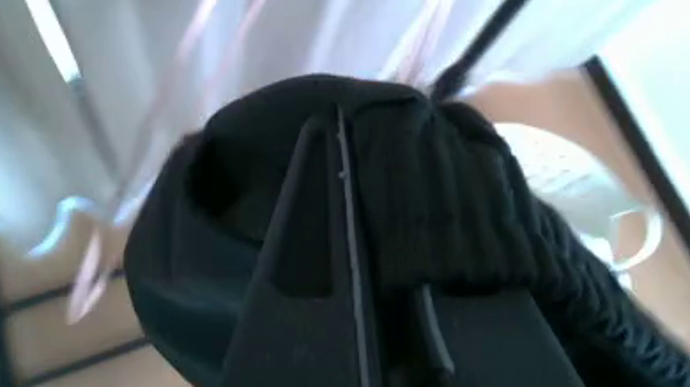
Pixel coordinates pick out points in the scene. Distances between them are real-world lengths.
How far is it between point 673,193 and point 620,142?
0.207 metres

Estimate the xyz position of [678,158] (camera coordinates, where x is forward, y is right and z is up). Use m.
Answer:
(1.620, 0.912, 0.100)

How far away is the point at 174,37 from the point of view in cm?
88.9

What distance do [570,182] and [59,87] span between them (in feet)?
3.650

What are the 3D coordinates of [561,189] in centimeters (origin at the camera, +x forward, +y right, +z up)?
(141.6, 51.6, 1.2)

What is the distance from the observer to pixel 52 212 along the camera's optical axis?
129.0 cm

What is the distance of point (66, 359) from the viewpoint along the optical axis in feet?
4.091

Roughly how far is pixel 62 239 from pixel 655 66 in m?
1.595

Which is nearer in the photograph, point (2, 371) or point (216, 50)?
point (216, 50)

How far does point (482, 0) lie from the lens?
3.761 ft

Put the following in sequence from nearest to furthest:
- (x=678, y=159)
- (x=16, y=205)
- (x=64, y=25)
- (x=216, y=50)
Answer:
(x=64, y=25) < (x=216, y=50) < (x=16, y=205) < (x=678, y=159)

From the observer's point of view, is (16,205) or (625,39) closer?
(16,205)

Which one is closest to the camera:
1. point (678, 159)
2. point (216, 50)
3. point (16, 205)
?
point (216, 50)

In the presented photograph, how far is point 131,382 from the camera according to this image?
1.262m

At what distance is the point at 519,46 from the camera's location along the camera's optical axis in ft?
4.839

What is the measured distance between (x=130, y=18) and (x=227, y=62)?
0.238 metres

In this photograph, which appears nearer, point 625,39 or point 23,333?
point 23,333

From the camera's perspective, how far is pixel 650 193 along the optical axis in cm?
172.2

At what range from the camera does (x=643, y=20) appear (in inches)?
62.18

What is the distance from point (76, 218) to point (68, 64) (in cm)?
67.4

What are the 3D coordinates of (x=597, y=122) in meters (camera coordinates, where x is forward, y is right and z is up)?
(1.773, 0.759, 0.218)

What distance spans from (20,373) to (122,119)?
0.617 metres

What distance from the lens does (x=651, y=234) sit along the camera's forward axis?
120.5cm
